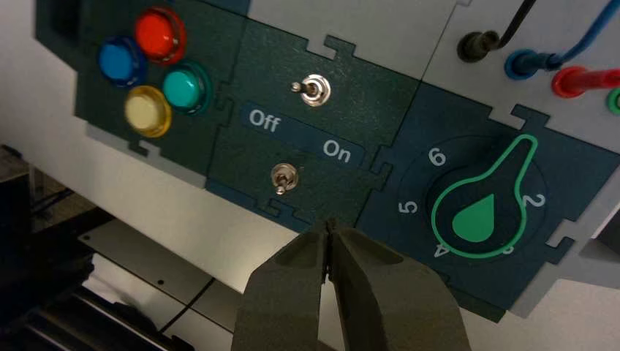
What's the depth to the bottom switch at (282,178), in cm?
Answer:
It's about 18.7 centimeters away.
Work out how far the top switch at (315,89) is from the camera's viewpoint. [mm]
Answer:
I'd say 169 millimeters.
